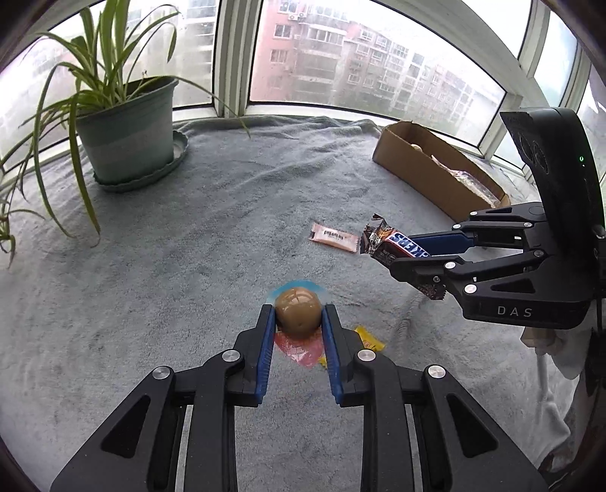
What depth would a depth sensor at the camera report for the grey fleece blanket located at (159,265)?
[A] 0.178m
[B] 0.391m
[A]
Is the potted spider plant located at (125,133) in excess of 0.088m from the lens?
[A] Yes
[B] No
[A]
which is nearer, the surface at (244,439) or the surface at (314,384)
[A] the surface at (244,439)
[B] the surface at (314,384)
[A]
